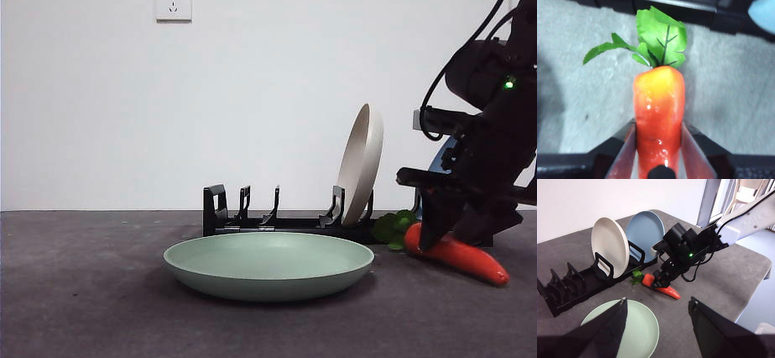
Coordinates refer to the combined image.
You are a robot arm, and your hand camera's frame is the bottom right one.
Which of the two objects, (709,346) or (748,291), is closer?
(709,346)

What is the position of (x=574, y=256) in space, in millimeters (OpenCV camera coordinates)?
(-345, -51, 696)

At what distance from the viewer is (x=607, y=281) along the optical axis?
0.563m

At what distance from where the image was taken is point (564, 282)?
56.0 centimetres

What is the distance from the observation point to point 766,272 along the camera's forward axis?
71.1cm

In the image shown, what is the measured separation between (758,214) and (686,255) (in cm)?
17.3

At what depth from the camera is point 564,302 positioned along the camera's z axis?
0.487 meters

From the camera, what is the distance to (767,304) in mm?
1495

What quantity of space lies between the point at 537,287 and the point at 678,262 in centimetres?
38.8

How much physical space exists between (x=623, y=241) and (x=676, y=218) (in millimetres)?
659

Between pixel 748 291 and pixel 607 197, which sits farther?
pixel 607 197

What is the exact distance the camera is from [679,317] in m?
0.503

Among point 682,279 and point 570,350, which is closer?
point 570,350

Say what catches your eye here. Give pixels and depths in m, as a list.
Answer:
- cream plate [609,246]: 0.592 m
- green plate [638,328]: 0.462 m
- blue plate [645,228]: 0.682 m
- carrot [673,294]: 0.547 m
- plate rack [574,287]: 0.540 m

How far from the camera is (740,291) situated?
1.999 feet

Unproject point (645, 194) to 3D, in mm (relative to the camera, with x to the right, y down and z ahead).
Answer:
(-81, -452, 1028)

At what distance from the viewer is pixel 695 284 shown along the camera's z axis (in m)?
0.619

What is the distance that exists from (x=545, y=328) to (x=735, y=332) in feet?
1.684
